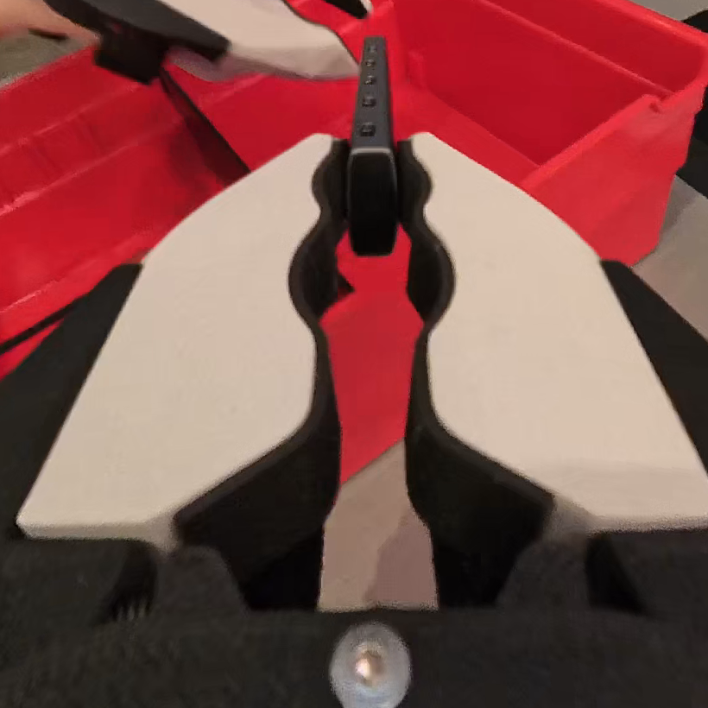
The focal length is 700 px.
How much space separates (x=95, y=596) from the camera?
0.217 ft

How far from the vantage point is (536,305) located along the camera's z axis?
0.289ft

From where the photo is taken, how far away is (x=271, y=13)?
0.217m

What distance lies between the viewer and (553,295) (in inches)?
3.51

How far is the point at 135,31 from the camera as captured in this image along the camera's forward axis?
0.643 feet
